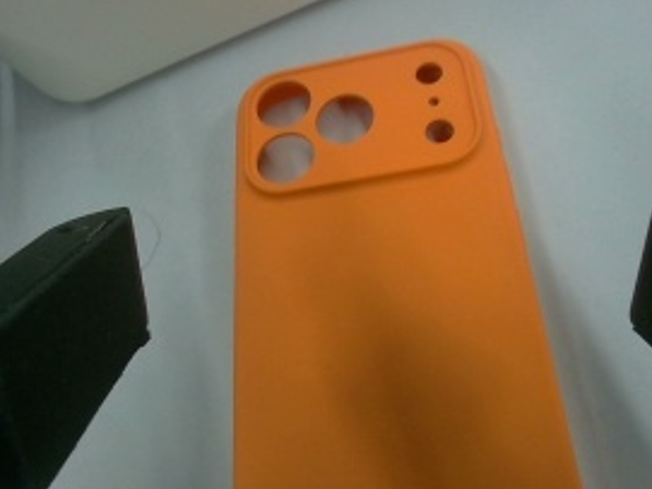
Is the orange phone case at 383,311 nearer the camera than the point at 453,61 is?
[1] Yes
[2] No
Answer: 1
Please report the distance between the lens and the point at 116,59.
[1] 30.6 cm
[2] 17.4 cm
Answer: 2
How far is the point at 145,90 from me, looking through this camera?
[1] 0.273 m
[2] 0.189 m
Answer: 2
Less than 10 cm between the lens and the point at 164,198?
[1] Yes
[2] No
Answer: 2
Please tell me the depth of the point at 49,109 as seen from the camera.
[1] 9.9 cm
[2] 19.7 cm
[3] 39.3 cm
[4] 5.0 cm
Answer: 2
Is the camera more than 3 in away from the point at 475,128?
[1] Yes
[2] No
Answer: 1
